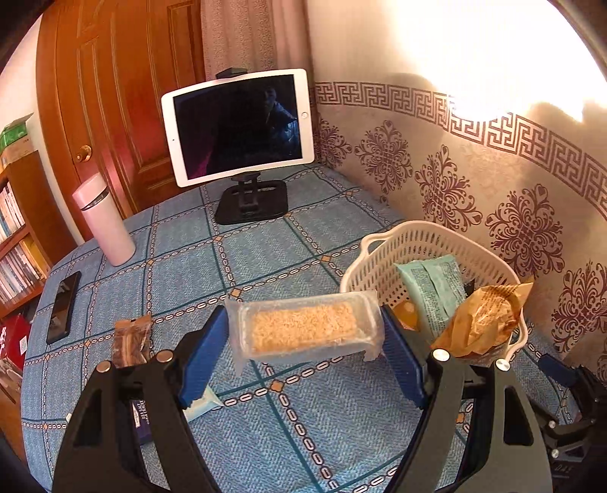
> width of the stand located at <249, 201>, in centimeters? Format: JSON
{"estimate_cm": 8.4}
> Compute the depth of the stand located at <249, 201> in camera coordinates. Report lengths in centimeters. Format: JSON
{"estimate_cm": 40.5}
> What's your best estimate of how long the stand located at <249, 201> is, in centimeters? Format: JSON
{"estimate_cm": 13.8}
